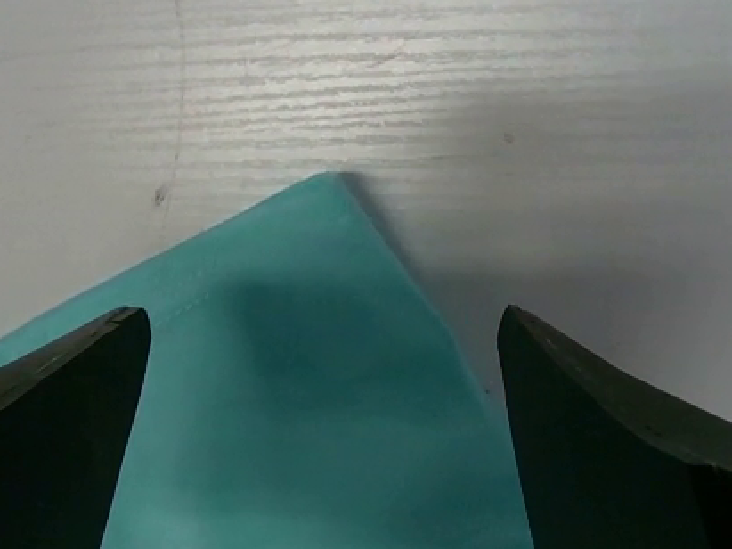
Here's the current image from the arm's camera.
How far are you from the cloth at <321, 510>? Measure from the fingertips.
Distance is 71 mm.

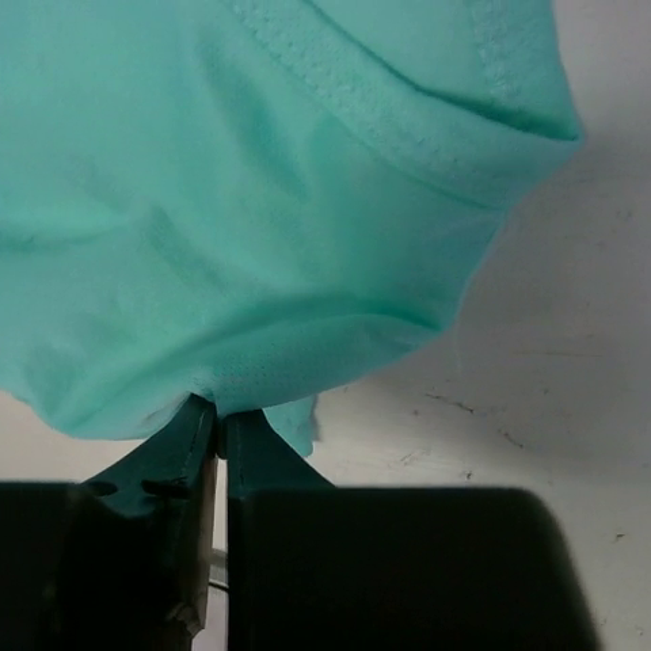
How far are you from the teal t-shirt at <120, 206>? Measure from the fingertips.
Distance is 68 mm.

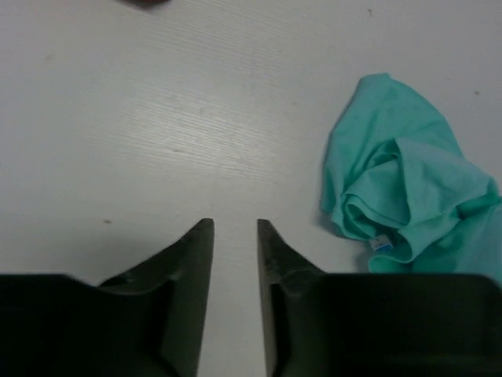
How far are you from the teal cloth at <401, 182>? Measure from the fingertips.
Distance is 253 mm.

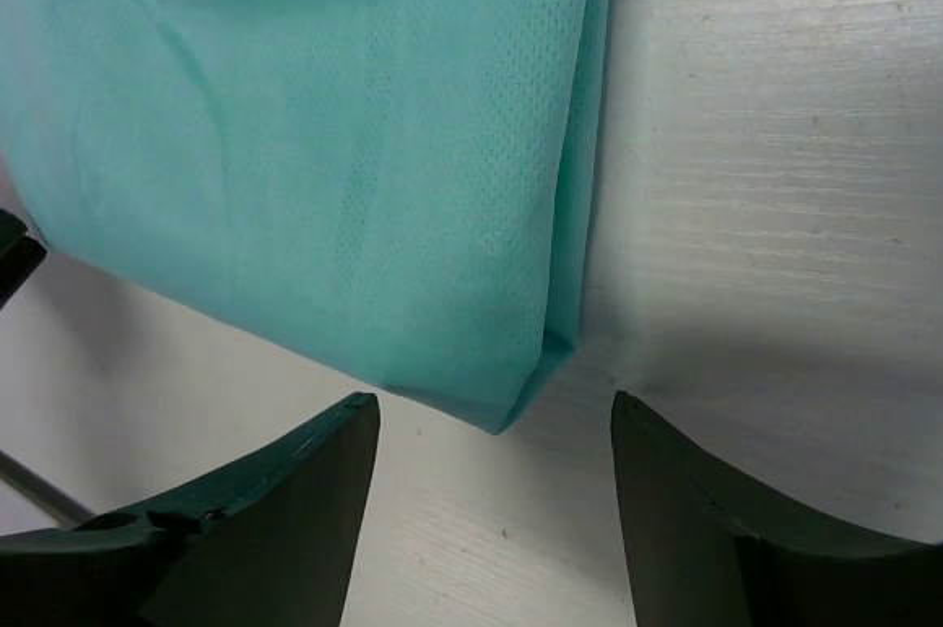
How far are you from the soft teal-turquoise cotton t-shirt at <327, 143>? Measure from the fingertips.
Distance is 78 mm.

